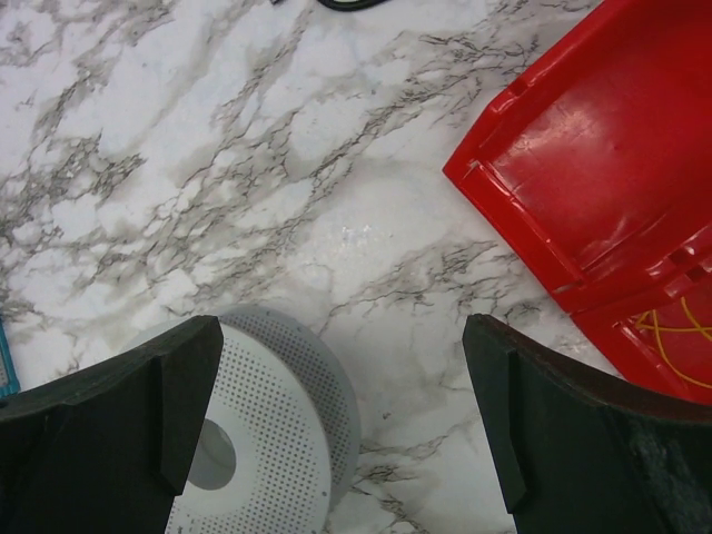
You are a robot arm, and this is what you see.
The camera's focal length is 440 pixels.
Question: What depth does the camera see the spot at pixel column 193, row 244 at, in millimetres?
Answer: It's roughly 381 millimetres from the lens.

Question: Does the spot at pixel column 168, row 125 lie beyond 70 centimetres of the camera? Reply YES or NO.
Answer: NO.

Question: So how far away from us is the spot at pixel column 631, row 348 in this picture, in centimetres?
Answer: It's roughly 24.4 centimetres from the lens.

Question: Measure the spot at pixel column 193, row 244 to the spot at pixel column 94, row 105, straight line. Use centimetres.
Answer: approx 16.7 centimetres

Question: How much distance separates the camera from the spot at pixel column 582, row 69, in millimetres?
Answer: Depth: 269 millimetres.

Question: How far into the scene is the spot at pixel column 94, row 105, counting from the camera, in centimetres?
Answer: About 40.1 centimetres from the camera.

